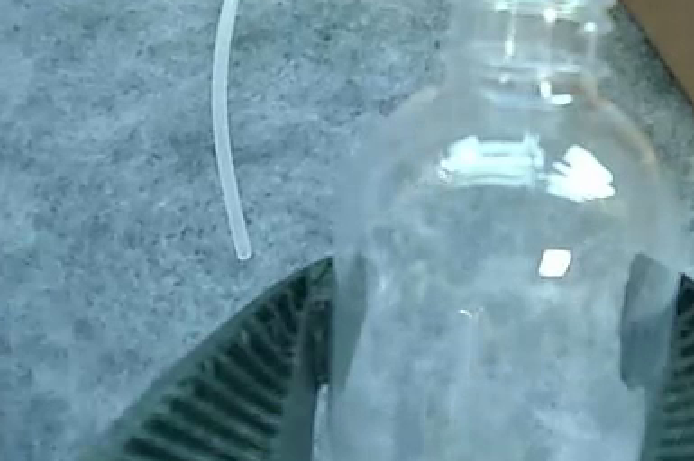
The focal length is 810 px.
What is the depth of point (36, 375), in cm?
16.1
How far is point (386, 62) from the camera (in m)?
0.18
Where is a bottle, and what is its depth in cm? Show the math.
Location: (503, 312)
Endpoints: (338, 253), (676, 281)
Size in pixels = sqrt((676 - 338)^2 + (281 - 253)^2) = 339 px
Actual size ≈ 4.6 cm
Distance = focal length * actual size / size in pixels = 810 * 4.6 / 339 = 11.0 cm
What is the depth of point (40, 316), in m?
0.17
